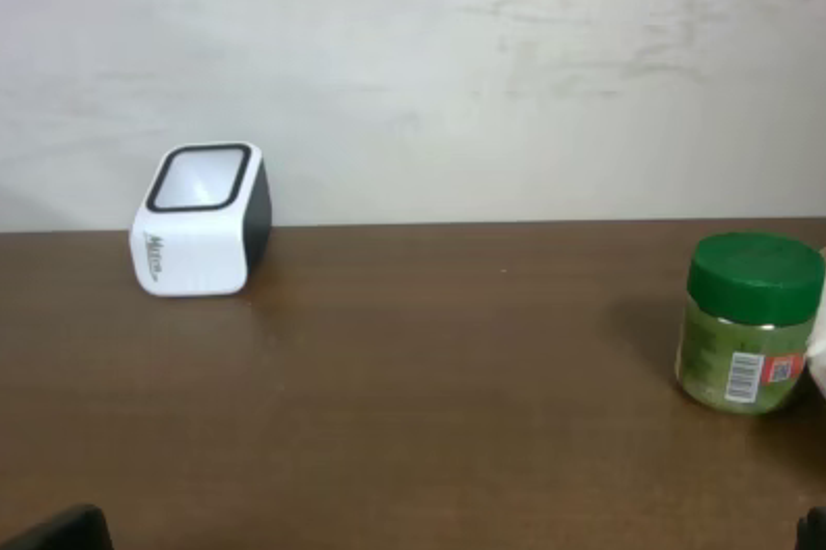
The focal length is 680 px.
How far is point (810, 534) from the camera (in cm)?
9.0
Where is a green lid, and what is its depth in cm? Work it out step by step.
Location: (756, 270)
Edge pixels: (693, 266), (821, 291)
Size in the image = √((821 − 693)² + (291 − 266)²) = 130 px
Actual size ≈ 6.1 cm
Distance = focal length × actual size ÷ size in the image = 680 × 6.1 ÷ 130 = 31.9 cm
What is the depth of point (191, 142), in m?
0.613
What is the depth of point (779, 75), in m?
0.538
